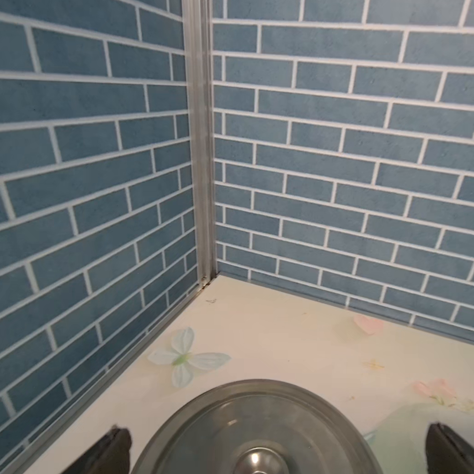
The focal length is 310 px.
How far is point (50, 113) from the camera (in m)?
0.326
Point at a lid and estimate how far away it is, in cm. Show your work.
Position in the image: (258, 448)
Opposite edges: (146, 445), (367, 445)
Size in the image = 367 - 146 = 221 px
True size ≈ 25.2 cm
Distance = focal length * true size / size in the image = 310 * 25.2 / 221 = 35.3 cm
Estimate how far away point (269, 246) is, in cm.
62.5
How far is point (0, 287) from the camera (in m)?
0.312
